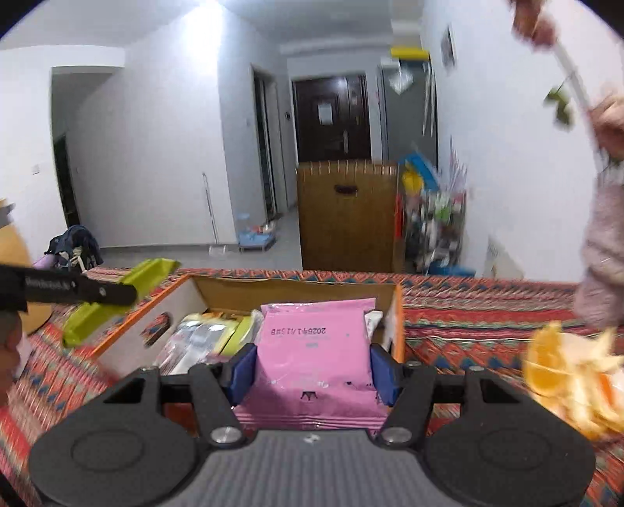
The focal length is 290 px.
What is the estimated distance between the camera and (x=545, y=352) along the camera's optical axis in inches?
9.77

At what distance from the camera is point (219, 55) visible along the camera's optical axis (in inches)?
80.85

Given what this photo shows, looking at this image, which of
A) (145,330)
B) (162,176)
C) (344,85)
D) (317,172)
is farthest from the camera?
(344,85)

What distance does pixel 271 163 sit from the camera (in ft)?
11.980

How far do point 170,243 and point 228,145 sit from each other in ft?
4.373

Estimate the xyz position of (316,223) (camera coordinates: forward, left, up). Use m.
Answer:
(1.113, -0.010, 0.226)

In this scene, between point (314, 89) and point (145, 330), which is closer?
point (145, 330)

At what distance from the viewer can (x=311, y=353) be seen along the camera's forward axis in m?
0.129

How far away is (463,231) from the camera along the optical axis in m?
1.702

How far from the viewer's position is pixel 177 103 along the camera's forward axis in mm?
2279

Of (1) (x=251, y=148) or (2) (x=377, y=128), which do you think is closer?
(1) (x=251, y=148)

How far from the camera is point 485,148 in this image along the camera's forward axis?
1174 mm

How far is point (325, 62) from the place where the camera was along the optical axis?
3562 millimetres

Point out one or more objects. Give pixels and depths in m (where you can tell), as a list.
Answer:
- lime-green packet [89, 322]
- open cardboard box [296, 290]: 0.404 m
- pink snack packet [314, 351]: 0.130 m

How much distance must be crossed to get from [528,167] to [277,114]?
12.228 ft

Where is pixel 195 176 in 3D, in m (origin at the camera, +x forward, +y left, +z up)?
(2.620, 1.188, 1.067)

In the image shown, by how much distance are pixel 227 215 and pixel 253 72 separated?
1847mm

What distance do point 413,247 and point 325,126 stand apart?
2996mm
